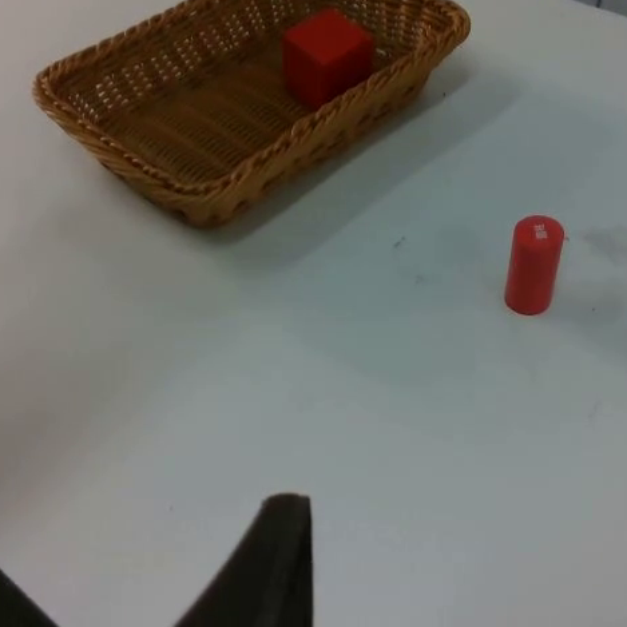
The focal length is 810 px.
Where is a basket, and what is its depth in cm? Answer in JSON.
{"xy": [178, 102], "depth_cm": 65.5}
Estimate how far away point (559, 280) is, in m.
0.53
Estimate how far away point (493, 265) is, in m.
0.54
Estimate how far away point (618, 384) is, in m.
0.48
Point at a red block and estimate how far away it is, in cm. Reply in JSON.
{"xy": [326, 48], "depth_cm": 60.2}
